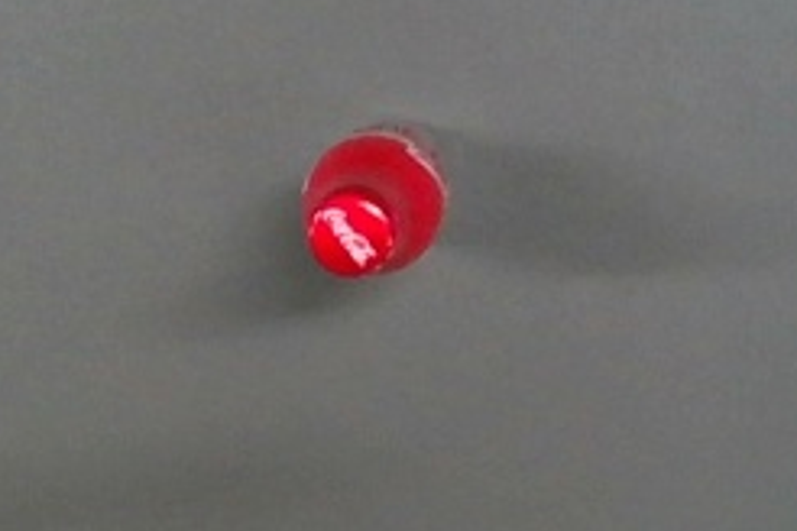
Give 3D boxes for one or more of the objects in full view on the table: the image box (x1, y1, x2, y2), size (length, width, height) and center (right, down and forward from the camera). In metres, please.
1. red bottle: [301, 123, 447, 278], [0.044, 0.042, 0.176], [-0.005, -0.031, 0.482] m

